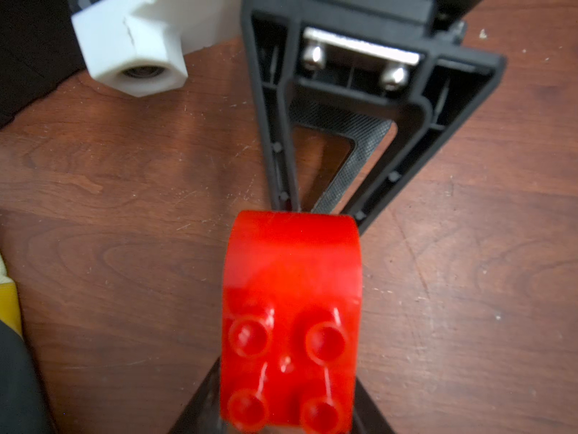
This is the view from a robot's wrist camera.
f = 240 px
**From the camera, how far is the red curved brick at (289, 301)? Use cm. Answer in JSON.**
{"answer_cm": 6.5}

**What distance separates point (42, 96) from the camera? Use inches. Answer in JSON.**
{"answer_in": 7.5}

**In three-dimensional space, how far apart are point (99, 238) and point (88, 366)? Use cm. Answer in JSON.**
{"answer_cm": 8.1}

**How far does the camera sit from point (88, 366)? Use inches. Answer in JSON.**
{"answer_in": 6.2}

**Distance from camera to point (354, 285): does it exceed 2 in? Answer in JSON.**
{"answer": true}

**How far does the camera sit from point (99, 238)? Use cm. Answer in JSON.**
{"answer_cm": 17.3}

